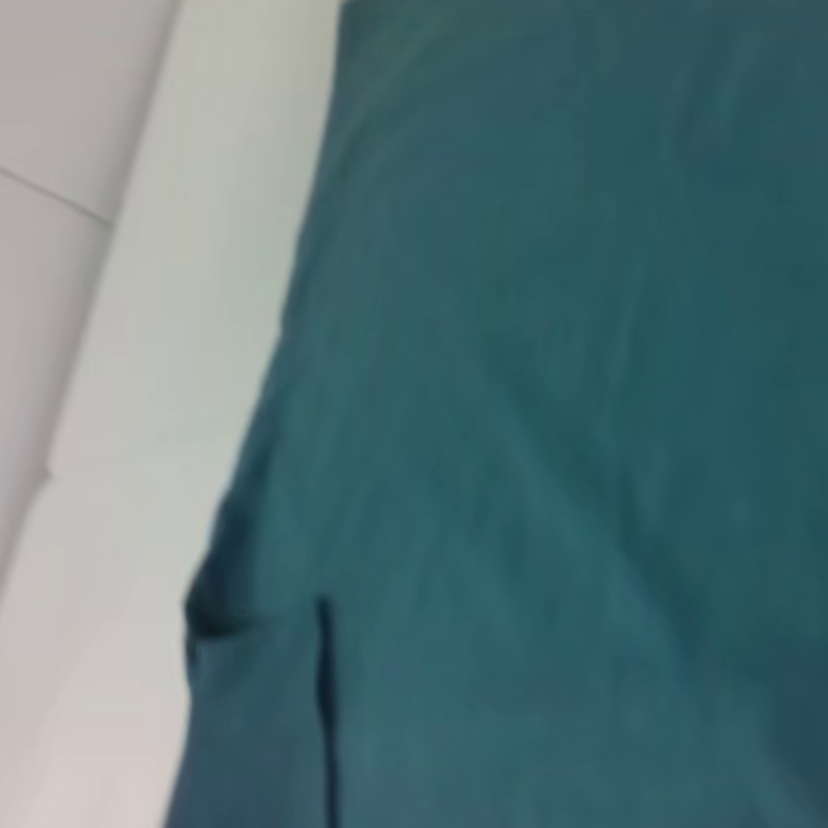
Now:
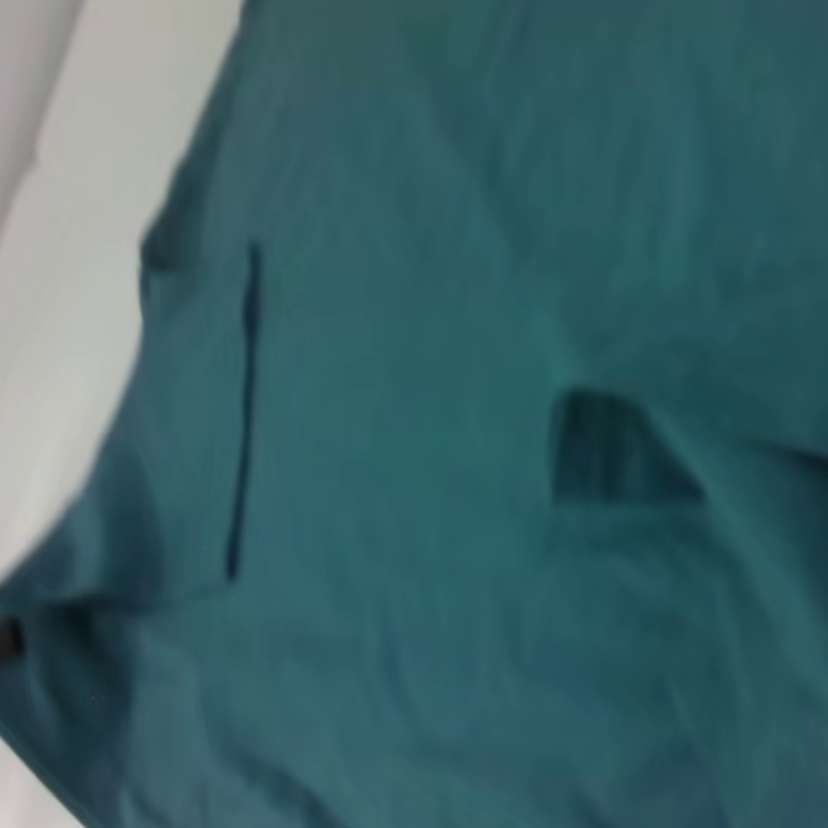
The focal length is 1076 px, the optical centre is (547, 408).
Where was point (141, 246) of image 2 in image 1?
[185, 602]
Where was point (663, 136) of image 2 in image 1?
out of view
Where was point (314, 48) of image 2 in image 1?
[375, 362]
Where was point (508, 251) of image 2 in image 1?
[676, 638]
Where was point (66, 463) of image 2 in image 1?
out of view
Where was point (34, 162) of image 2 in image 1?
[48, 479]
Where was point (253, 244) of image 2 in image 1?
[322, 601]
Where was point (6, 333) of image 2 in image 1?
[22, 688]
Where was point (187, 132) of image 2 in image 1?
[228, 454]
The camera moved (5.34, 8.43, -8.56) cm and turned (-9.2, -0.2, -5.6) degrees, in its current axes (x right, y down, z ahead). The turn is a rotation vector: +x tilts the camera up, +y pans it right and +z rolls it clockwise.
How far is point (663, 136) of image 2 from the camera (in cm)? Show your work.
In image 1: out of view, so can't triangulate
Depth by eye ≈ 39.8 cm
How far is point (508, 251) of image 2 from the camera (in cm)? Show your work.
In image 1: (676, 638)
Lens distortion: small
Without the rotation = (676, 638) rotated by (9.2, 0.2, 5.6) degrees = (663, 474)
Shift in y = 474 - 251 = 223 px
Pixels from centre = 474 - 408 = 66 px
Depth = (focal length * move down - pixels from centre * move ahead) / shift = (1076 * 8.43 - 66 * (-8.56)) / 223 = (9070.68 - (-564.96)) / 223 = 9635.64 / 223 = 43.2 cm
